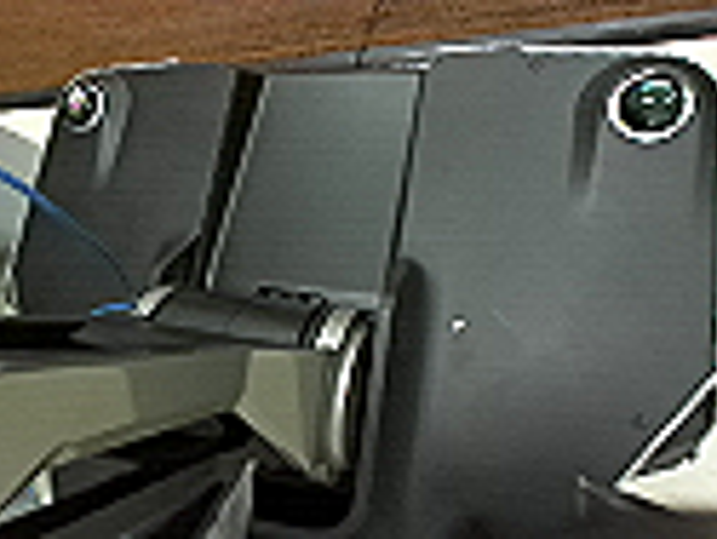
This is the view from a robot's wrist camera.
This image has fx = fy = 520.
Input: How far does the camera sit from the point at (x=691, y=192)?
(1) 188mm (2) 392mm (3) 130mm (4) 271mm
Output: 2
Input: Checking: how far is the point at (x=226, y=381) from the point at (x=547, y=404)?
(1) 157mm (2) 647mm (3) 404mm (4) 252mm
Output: 4
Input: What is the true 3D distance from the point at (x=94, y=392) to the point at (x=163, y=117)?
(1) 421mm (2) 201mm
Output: 1
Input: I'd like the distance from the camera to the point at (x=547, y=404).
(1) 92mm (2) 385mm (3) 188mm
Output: 2
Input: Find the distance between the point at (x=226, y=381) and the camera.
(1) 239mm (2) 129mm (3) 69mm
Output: 1
